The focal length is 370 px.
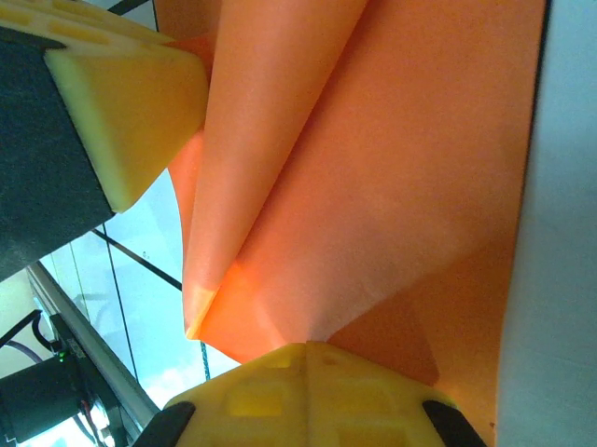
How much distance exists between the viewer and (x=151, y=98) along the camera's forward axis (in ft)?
0.25

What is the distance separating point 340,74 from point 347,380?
57mm

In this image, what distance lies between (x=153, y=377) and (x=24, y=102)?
18.6 cm

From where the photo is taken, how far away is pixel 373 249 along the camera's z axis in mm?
71

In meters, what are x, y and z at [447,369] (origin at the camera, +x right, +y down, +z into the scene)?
(0.027, 0.026, 0.066)

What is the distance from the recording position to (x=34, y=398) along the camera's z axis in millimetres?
328

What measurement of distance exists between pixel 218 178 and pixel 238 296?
0.156 feet

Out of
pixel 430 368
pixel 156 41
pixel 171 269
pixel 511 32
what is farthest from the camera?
pixel 171 269

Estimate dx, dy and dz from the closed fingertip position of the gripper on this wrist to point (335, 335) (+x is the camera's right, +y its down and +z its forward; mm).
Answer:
(7, -9, -7)

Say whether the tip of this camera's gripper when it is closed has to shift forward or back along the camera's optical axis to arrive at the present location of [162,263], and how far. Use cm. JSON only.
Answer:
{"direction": "forward", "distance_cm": 6.1}

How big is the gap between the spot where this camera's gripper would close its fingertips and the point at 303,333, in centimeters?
0.7

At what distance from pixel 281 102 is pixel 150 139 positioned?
0.115ft

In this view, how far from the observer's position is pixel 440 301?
0.06m

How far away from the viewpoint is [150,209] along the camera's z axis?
0.15 metres

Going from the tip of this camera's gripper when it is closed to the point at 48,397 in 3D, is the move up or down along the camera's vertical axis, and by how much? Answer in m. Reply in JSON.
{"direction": "down", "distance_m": 0.122}

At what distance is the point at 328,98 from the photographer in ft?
0.23

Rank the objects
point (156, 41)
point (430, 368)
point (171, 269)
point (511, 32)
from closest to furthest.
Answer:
point (511, 32), point (430, 368), point (156, 41), point (171, 269)

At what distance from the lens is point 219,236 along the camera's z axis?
0.09 meters

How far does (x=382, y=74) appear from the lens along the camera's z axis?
0.197 feet

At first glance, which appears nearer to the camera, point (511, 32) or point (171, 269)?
point (511, 32)

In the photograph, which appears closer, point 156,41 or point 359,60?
point 359,60

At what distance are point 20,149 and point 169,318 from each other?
0.12m

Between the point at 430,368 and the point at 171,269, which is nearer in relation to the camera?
the point at 430,368

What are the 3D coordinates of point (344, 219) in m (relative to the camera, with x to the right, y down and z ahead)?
(0.009, -0.002, 0.074)

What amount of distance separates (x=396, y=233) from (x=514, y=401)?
0.03 m

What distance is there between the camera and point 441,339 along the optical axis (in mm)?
65

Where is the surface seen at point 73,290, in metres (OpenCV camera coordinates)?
(-0.201, 0.056, 0.326)
